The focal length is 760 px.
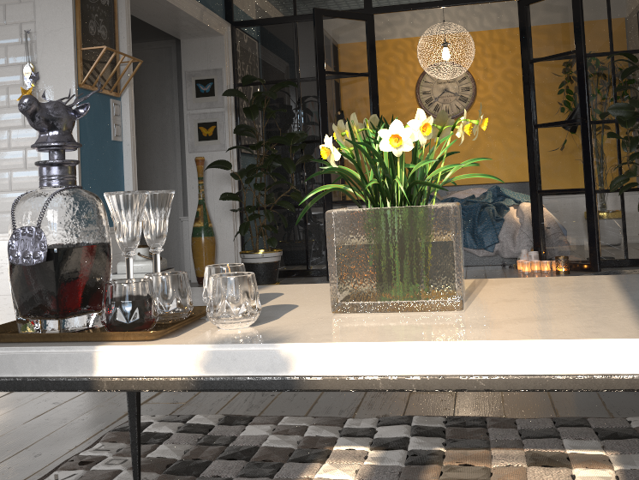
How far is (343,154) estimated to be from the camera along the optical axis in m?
1.30

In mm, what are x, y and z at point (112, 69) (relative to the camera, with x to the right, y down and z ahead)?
(-1292, -1064, 4646)

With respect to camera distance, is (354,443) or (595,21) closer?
(354,443)

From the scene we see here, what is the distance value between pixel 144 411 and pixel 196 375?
5.68 ft

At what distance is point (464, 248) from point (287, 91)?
217cm

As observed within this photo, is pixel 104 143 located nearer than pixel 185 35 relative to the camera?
Yes

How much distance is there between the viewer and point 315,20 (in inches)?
247

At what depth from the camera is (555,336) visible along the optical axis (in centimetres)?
100

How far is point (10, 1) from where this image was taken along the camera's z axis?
4.25 meters

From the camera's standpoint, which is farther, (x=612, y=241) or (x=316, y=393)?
(x=612, y=241)

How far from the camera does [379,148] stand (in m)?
1.33

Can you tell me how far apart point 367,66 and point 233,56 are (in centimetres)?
127

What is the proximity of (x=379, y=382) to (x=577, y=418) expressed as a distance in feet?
4.80

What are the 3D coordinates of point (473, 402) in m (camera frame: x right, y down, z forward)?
(0.51, 0.54, 2.59)

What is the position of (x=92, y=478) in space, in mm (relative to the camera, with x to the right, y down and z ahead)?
(-572, 596, 1977)

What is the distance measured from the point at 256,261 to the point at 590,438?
4.25 m

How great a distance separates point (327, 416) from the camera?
8.28 ft

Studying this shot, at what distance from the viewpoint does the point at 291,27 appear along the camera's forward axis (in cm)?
678

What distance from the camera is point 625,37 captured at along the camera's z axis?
6.22m

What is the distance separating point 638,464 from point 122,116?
376cm

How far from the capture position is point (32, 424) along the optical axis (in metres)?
2.60

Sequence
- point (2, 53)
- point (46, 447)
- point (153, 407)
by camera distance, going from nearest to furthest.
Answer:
point (46, 447) < point (153, 407) < point (2, 53)

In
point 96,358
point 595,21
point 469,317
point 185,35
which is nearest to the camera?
point 96,358
